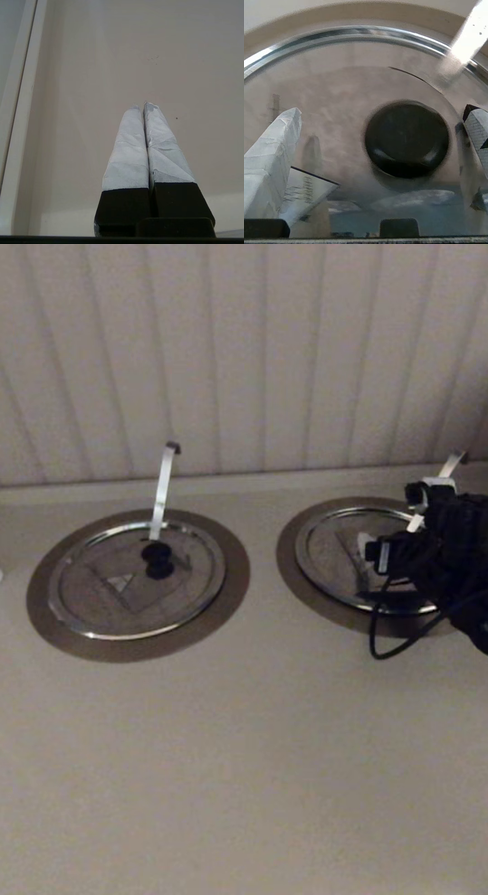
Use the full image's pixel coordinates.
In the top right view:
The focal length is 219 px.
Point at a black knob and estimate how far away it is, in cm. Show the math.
Pixel: (406, 138)
Opposite edges: (364, 139), (449, 139)
Size in pixels = 449 - 364 = 85 px
Actual size ≈ 4.4 cm
Distance = focal length · actual size / size in pixels = 219 · 4.4 / 85 = 11.3 cm
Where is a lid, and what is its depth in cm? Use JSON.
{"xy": [336, 91], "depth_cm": 16.0}
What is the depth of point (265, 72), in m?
0.170
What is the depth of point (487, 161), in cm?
9.7
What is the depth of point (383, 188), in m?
0.127
